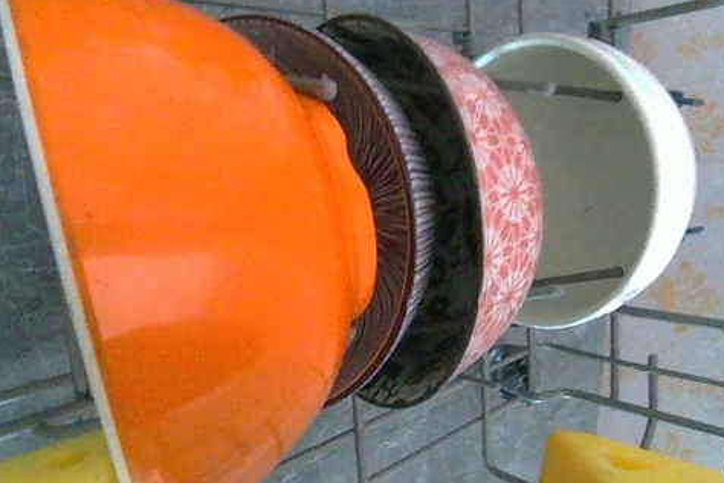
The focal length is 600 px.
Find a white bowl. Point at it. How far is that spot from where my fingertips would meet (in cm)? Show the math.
Where the fingertips would meet: pixel (349, 459), depth ≈ 9.3 cm
White bowl: pixel (607, 141), depth ≈ 24.0 cm
Ahead = object depth - fingertip depth = 24.0 - 9.3 = 14.7 cm
Right of the fingertips ≈ 10.5 cm
Down from the fingertips ≈ -7.3 cm
Total distance = sqrt(ahead^2 + right^2 + down^2) = sqrt(14.7^2 + 10.5^2 + (-7.3)^2) = 19.5 cm
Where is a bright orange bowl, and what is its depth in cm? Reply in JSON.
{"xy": [206, 197], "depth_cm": 7.8}
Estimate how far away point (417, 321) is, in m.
0.154
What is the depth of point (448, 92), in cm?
13.9
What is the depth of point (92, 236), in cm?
6.6
